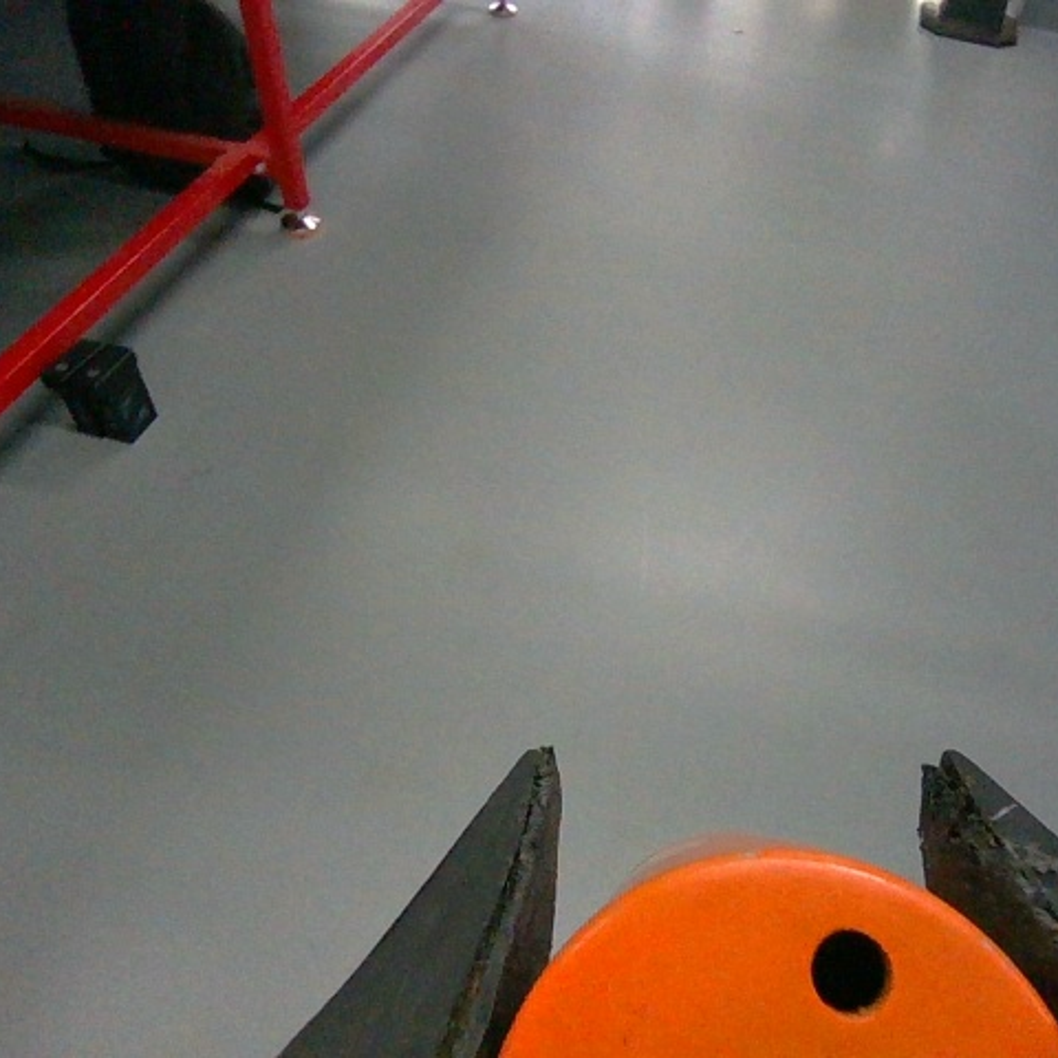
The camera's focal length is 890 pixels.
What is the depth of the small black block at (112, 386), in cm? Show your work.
Real span ≈ 12.7 cm
Edge pixels: (72, 416), (138, 368)
Apparent span = √((138 - 72)² + (416 - 368)²) = 82 px
Depth = focal length × real span / apparent span = 890 × 12.7 / 82 = 137.8 cm
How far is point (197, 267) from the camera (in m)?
1.729
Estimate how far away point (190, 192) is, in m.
1.599
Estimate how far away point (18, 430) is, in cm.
140.0
